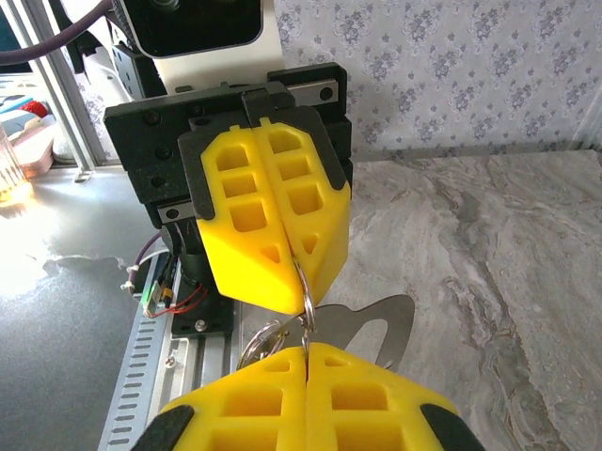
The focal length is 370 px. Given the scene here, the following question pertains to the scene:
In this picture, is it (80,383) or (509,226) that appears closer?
(80,383)

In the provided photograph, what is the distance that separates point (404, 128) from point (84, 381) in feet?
2.184

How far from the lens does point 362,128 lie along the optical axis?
72.5 cm

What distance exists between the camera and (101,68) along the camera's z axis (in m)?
0.411

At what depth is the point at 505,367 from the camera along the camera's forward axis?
0.394 m

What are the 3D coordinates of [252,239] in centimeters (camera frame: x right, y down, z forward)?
(-1.5, 0.4, 10.8)

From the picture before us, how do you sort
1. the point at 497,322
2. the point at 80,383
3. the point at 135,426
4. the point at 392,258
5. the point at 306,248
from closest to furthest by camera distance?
1. the point at 306,248
2. the point at 135,426
3. the point at 80,383
4. the point at 497,322
5. the point at 392,258

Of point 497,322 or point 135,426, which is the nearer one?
point 135,426

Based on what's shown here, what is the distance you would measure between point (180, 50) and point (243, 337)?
353 mm

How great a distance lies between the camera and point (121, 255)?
52.2 cm

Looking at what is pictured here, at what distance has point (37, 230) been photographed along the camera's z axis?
1.838 feet

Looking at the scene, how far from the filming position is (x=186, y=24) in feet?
0.407

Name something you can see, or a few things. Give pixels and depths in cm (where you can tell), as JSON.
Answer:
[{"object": "flat silvery key", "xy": [308, 312], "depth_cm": 10.5}, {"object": "smaller ring", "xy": [261, 339]}, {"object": "keyring", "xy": [306, 287]}]

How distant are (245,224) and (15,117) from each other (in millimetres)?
881

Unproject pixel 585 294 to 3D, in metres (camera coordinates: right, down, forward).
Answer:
(0.364, 0.088, 0.467)

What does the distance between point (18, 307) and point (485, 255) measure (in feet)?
2.044

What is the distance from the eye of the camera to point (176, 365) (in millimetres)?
398

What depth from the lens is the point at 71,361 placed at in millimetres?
402
